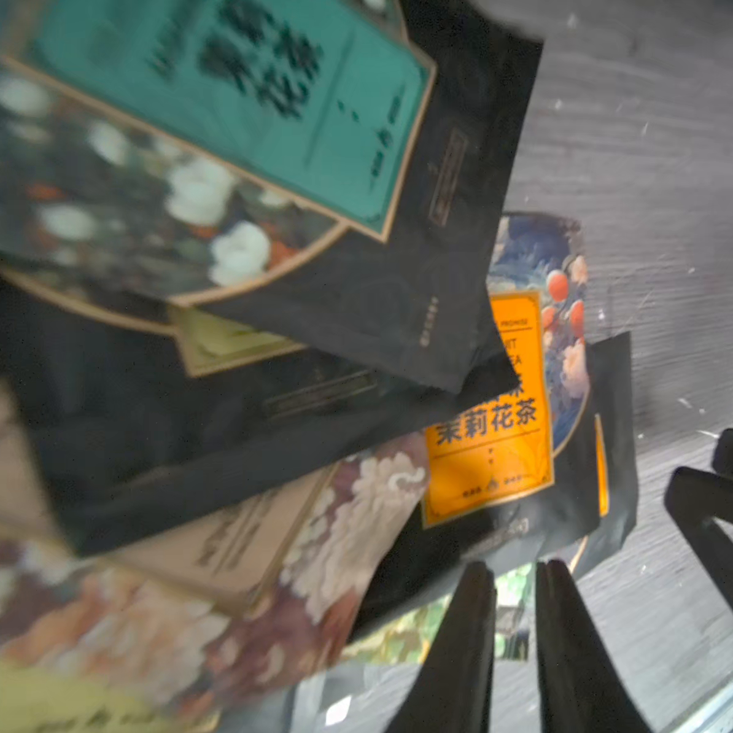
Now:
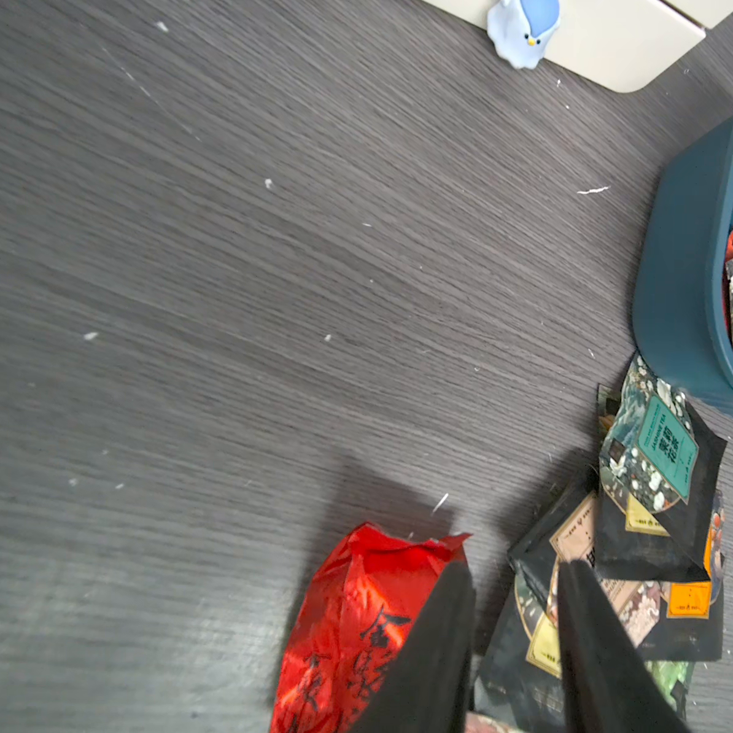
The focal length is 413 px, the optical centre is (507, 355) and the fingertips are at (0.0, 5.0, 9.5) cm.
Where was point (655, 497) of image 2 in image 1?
[221, 246]
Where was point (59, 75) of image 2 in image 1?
out of view
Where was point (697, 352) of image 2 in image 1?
out of view
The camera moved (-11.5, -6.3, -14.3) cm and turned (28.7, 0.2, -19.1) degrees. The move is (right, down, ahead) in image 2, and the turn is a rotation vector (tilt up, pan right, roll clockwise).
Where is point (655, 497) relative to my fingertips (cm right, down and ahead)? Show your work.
Match in image 1: (221, 246)
Lens distortion: small
With the camera's turn undone = (221, 246) rotated by (-28.7, -0.2, 19.1) degrees = (250, 369)
Disparity in x = 250 − 655 = -405 px
Pixels from centre = 250 − 507 = -257 px
Depth = (focal length × move right − pixels from centre × move ahead) ÷ disparity = (413 × (-11.5) − (-257) × (-14.3)) ÷ (-405) = (-4749.5 − 3675.1) ÷ (-405) = -8424.6 ÷ (-405) = 20.8 cm
Right of the camera ≈ 7.5 cm
Down from the camera ≈ 6.7 cm
From the fingertips = (right, down, depth) − fingertips = (7.5, 6.7, 20.8) − (0.0, 5.0, 9.5) = (7.5, 1.7, 11.3) cm
Between the fingers? no
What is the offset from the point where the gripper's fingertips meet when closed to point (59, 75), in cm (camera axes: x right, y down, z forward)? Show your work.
Match in image 1: out of view, so can't triangulate
Estimated depth ≈ 12.9 cm
Right of the camera ≈ -14.1 cm
Down from the camera ≈ -8.2 cm
From the fingertips = (right, down, depth) − fingertips = (-14.1, -8.2, 12.9) − (0.0, 5.0, 9.5) = (-14.1, -13.2, 3.4) cm
Between the fingers? no
